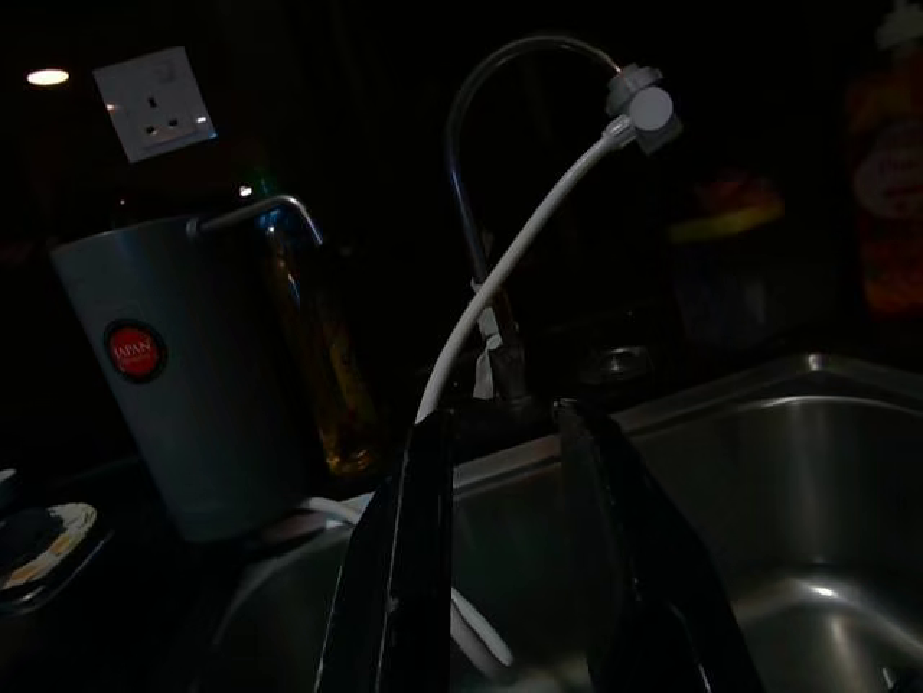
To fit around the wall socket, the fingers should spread 3.4 inches.
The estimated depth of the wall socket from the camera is 20.9 inches.
